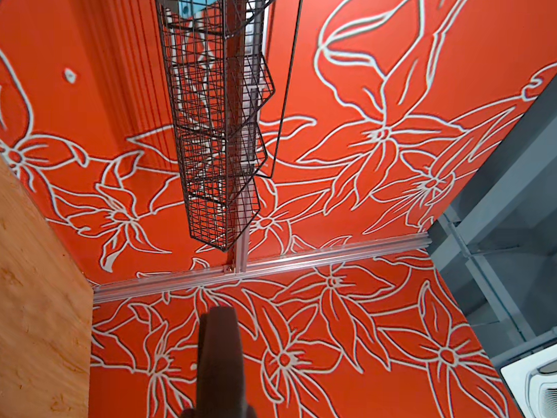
At what distance from the camera does point <39, 180> appear? Give it in m.
=> 0.544 m
I'm trying to figure out if point <54, 2> or point <455, 417> is closer to the camera. Which?
=> point <54, 2>
Estimate the camera's range to point <389, 292>. Give it in m.
=> 0.992 m
What is the depth value of point <201, 221>? Give it in m.
=> 0.734 m
